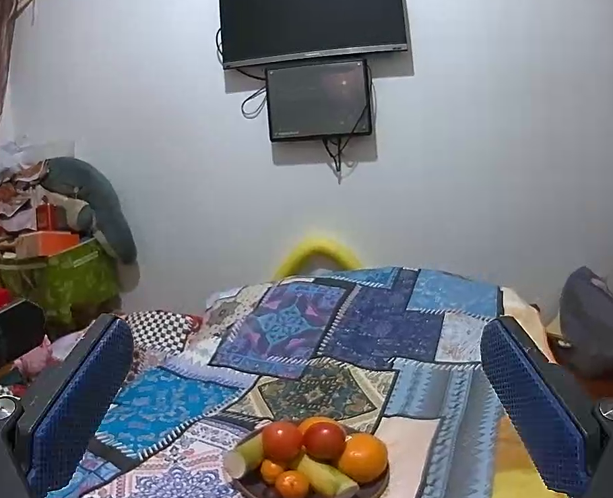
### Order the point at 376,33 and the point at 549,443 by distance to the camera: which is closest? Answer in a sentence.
That's the point at 549,443.

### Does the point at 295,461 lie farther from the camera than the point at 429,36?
No

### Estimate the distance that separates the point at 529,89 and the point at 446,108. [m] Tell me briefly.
roughly 0.37 m

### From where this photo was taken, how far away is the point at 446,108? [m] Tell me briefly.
1.48 m from the camera.

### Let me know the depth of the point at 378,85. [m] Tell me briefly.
Around 1.50 m.

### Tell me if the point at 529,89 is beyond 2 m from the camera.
No

